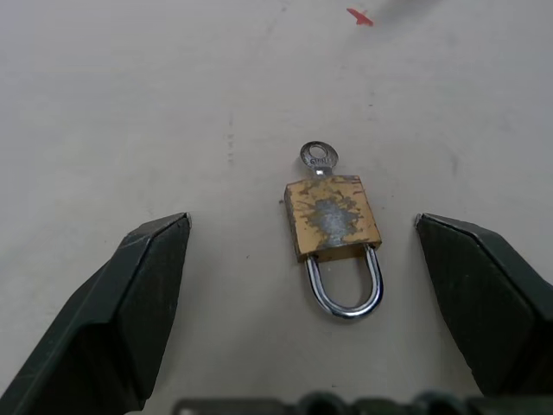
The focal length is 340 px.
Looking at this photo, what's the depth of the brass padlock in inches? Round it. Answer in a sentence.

The scene depth at the brass padlock is 4 inches.

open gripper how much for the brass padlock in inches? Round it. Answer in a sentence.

Side to side, the width of the brass padlock is about 1 inch.

